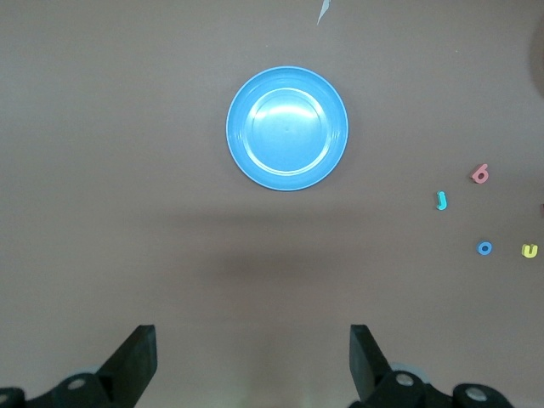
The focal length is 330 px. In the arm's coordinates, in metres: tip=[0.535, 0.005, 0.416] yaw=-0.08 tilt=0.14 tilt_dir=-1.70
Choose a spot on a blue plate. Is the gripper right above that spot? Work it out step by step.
Blue plate: pixel (288, 127)
Going straight down, the gripper lands at: (270, 188)
Gap right in the picture ≈ 0.033 m
Gap up in the picture ≈ 0.102 m
Picture right, in the arm's axes = (cos(yaw), sin(yaw)) = (cos(-0.08), sin(-0.08)) = (0.997, -0.080)
Picture up, in the arm's axes = (-sin(yaw), cos(yaw)) = (0.080, 0.997)
Move = gap right × picture right + gap up × picture up = 0.033 × (0.997, -0.080) + 0.102 × (0.080, 0.997) = (0.041, 0.099) m
New position = tip + move = (0.535, 0.005) + (0.041, 0.099) = (0.576, 0.104) m
Length of the move = √(0.041² + 0.099²) = 0.107 m
Lined up (within 0.02 m)? 0.107 ≥ 0.02, so no
